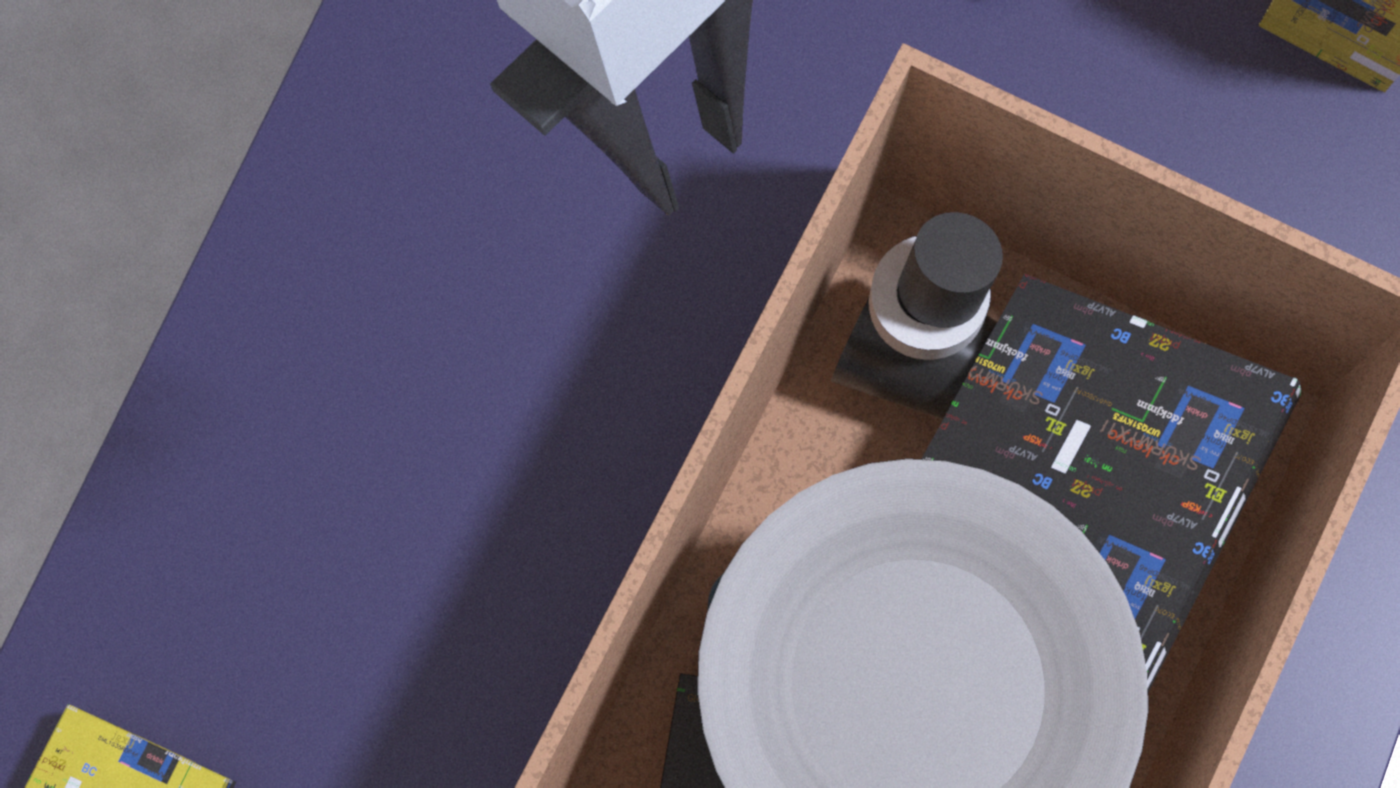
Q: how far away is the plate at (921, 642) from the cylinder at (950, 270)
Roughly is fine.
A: Approximately 0.17 m.
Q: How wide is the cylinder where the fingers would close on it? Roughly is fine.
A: Approximately 0.04 m.
